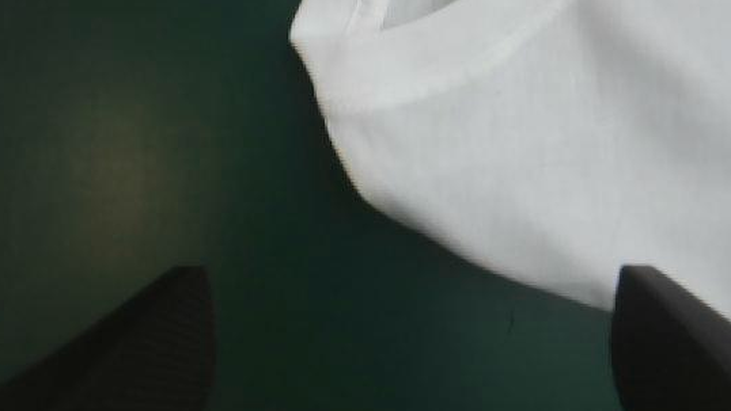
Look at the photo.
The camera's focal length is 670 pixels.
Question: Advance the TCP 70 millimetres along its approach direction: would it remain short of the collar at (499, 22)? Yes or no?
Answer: yes

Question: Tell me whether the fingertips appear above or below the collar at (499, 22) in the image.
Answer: below

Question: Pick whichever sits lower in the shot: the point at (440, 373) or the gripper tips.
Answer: the point at (440, 373)

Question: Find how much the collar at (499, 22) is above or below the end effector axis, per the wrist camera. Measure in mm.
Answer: up: 29

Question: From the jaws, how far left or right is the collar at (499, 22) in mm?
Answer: right: 28

